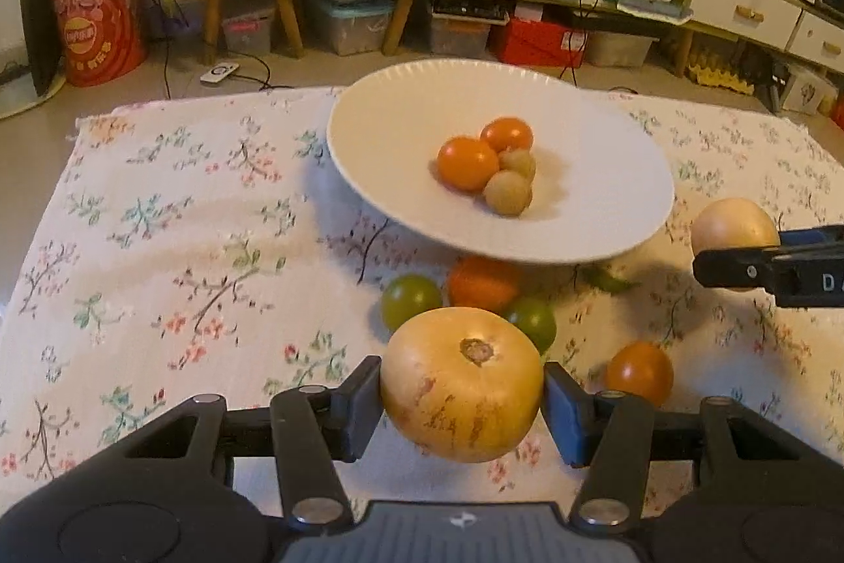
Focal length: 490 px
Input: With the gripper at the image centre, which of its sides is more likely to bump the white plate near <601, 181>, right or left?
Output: right
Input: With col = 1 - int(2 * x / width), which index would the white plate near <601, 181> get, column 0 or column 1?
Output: column 0
